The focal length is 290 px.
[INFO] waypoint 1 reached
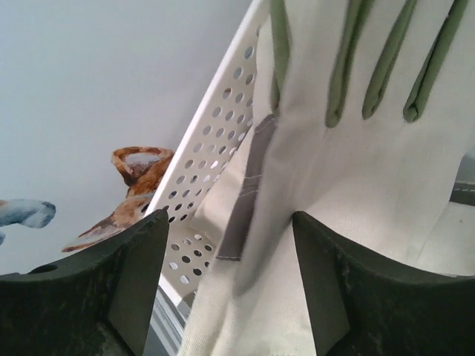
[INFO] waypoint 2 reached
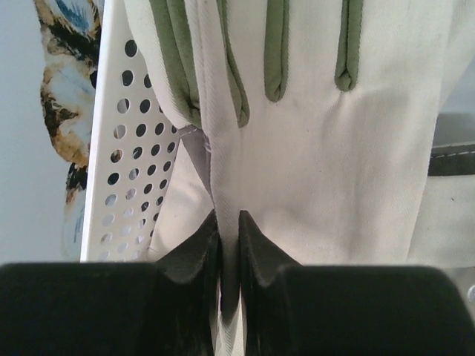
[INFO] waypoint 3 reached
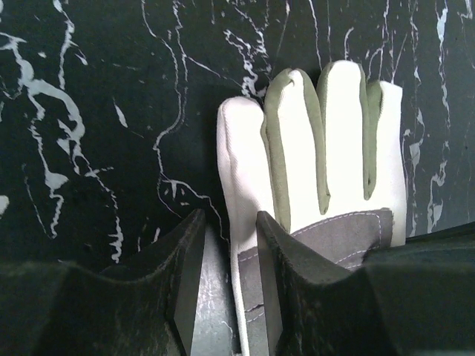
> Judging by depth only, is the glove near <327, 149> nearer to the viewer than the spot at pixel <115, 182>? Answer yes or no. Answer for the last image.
No
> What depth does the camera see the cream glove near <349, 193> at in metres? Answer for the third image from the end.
0.184
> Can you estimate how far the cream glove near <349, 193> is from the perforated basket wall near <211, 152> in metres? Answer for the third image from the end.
0.106
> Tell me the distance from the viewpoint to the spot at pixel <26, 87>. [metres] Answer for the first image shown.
0.140
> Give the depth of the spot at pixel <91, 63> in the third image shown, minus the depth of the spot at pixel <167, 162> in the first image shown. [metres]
-0.157
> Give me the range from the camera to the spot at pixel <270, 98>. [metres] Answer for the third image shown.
0.154
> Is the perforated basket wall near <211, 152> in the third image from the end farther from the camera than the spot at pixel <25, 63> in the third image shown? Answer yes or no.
Yes
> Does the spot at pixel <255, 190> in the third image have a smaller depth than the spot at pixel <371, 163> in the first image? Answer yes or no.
Yes
